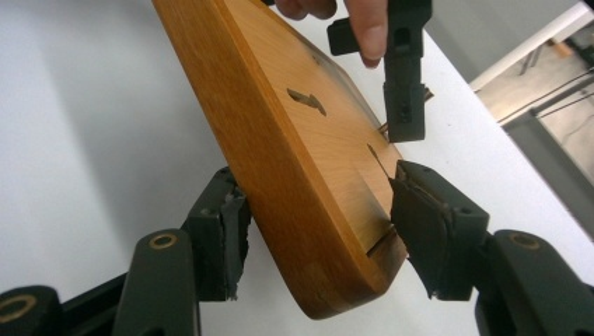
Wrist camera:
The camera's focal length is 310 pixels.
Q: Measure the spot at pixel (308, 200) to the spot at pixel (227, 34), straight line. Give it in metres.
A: About 0.048 m, straight-line.
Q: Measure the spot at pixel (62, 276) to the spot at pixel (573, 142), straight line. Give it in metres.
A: About 3.944 m, straight-line.
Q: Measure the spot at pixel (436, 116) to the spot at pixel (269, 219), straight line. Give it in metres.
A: About 0.301 m, straight-line.
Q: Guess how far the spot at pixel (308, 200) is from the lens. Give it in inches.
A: The camera is 2.9 in from the spot at pixel (308, 200).
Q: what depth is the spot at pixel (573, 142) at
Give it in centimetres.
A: Looks like 291.6 cm.
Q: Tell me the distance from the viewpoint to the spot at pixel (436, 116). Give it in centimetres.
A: Approximately 32.6 cm.
